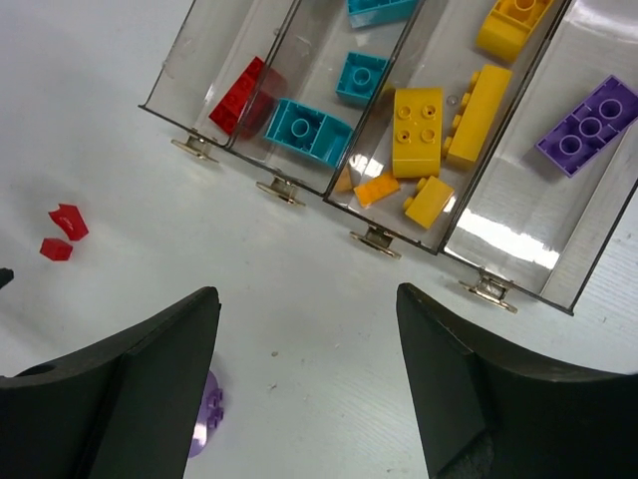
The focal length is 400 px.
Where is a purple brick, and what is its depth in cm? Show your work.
Location: (610, 109)
Edge pixels: (575, 109), (607, 143)
Span in the image = √((607 − 575)² + (143 − 109)²) = 47 px
True span ≈ 3.0 cm
Distance from the camera = focal length × true span / span in the image = 400 × 3.0 / 47 = 25.5 cm
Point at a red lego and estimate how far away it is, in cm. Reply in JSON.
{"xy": [54, 248], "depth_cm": 36.7}
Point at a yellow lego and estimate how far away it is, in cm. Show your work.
Location: (488, 85)
Edge pixels: (461, 109), (491, 122)
Span in the image = √((491 − 461)² + (122 − 109)²) = 33 px
True span ≈ 2.1 cm
Distance from the camera = focal length × true span / span in the image = 400 × 2.1 / 33 = 25.5 cm
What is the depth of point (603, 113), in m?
0.253
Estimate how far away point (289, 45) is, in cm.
27.8
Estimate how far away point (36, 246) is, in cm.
39.1
